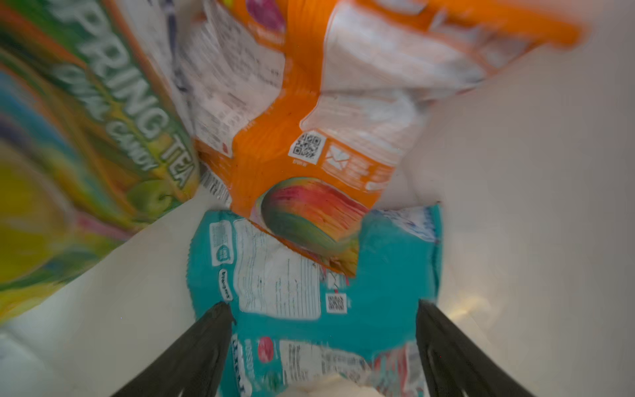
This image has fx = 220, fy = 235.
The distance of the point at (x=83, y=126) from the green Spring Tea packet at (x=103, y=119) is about 0.5 cm.
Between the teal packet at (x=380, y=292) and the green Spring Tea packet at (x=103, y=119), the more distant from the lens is the teal packet.
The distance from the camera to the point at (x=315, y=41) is 7.5 cm.
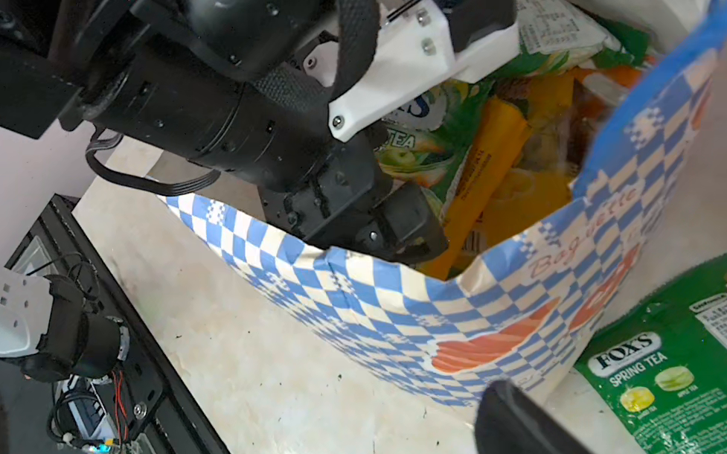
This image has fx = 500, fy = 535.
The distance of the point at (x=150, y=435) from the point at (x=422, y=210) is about 42.7 cm.
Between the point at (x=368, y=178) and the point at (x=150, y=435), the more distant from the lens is the point at (x=150, y=435).
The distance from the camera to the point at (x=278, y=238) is 23.1 cm.
